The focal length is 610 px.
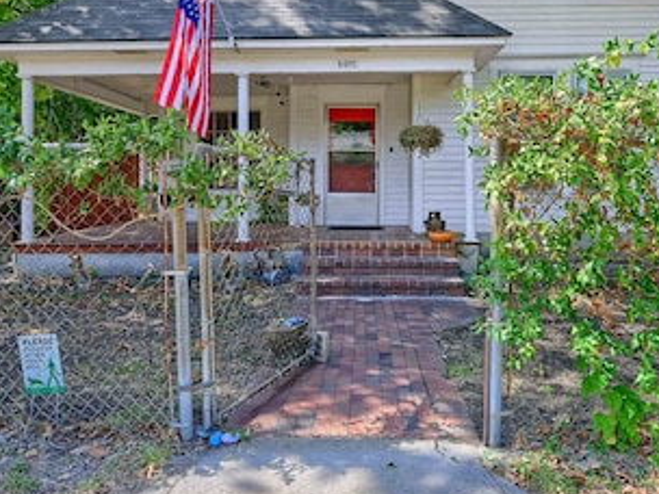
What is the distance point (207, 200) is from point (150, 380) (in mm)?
1842

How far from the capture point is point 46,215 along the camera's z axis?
3641 mm

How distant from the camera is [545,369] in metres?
4.90

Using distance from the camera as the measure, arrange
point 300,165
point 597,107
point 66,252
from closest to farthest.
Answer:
point 597,107 < point 300,165 < point 66,252

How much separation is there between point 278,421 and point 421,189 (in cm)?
642

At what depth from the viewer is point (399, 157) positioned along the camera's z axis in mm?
10873

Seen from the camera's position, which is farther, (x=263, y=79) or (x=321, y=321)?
(x=263, y=79)

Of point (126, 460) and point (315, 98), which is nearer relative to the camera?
point (126, 460)

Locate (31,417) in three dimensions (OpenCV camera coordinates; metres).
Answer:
(-1.87, 1.05, 4.00)

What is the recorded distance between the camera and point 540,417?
13.0 ft

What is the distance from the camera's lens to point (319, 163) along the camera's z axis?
1119cm

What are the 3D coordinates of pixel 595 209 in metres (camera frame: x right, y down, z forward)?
(1.43, -0.21, 3.21)

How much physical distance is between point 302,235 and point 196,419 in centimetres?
540

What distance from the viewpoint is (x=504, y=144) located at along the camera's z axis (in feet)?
10.9

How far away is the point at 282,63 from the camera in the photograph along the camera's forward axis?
28.1 feet

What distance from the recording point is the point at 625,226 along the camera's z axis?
326 centimetres

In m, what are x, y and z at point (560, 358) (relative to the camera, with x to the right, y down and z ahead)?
(1.97, 0.92, 5.22)

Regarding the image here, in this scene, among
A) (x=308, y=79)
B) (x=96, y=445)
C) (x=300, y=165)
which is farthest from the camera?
(x=308, y=79)

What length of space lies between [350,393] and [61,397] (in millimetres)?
1940

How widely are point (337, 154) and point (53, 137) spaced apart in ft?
19.7

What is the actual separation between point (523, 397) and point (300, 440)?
5.30 feet

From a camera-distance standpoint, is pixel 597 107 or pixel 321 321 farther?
pixel 321 321

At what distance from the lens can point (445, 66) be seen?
8352 mm
